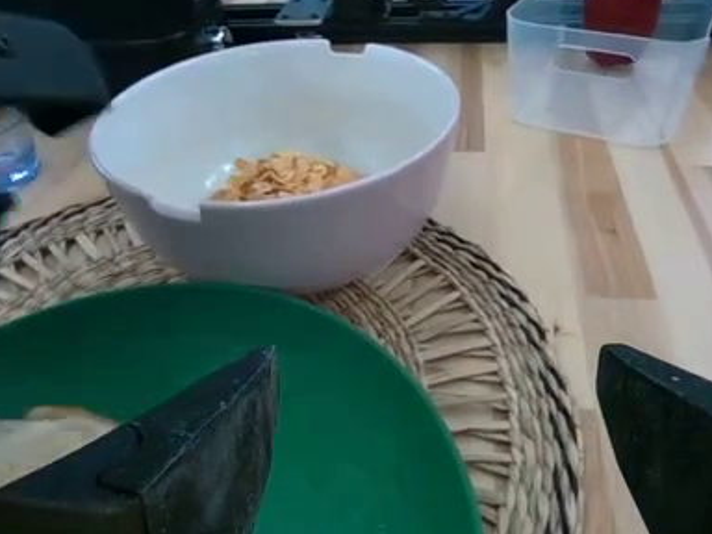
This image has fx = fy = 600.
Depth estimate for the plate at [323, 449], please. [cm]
24.4
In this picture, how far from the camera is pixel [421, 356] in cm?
29.2
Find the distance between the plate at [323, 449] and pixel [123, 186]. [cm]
13.8
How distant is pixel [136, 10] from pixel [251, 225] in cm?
34.5
